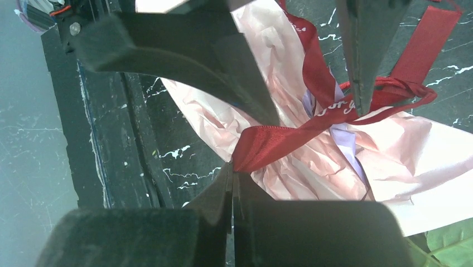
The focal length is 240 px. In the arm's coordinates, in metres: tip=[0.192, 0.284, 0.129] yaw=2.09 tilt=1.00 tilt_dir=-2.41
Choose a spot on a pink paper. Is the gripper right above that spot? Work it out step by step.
Pink paper: at (413, 152)
Where the gripper would land: (262, 162)
Error right in the image ~ 0.121 m
Error up in the image ~ 0.007 m
Image right, in the arm's axes = (cos(yaw), sin(yaw)) = (cos(2.09), sin(2.09)) = (-0.496, 0.868)
Image up, in the arm's axes = (-sin(yaw), cos(yaw)) = (-0.868, -0.496)
Move = error right * image right + error up * image up = 0.121 * (-0.496, 0.868) + 0.007 * (-0.868, -0.496) = (-0.066, 0.102) m
Target = tip + move = (0.192, 0.284) + (-0.066, 0.102) = (0.126, 0.386) m
Length of the move = sqrt((-0.066)**2 + 0.102**2) = 0.121 m
Lined up (within 0.02 m)? 0.121 >= 0.02, so no
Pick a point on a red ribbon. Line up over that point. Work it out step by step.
Red ribbon: at (268, 142)
Where the gripper would land: (262, 162)
Error right in the image ~ 0.030 m
Error up in the image ~ 0.012 m
Image right, in the arm's axes = (cos(yaw), sin(yaw)) = (cos(2.09), sin(2.09)) = (-0.496, 0.868)
Image up, in the arm's axes = (-sin(yaw), cos(yaw)) = (-0.868, -0.496)
Move = error right * image right + error up * image up = 0.030 * (-0.496, 0.868) + 0.012 * (-0.868, -0.496) = (-0.025, 0.020) m
Target = tip + move = (0.192, 0.284) + (-0.025, 0.020) = (0.167, 0.304) m
Length of the move = sqrt((-0.025)**2 + 0.020**2) = 0.032 m
Lined up to begin with (within 0.02 m)? 0.032 >= 0.02, so no
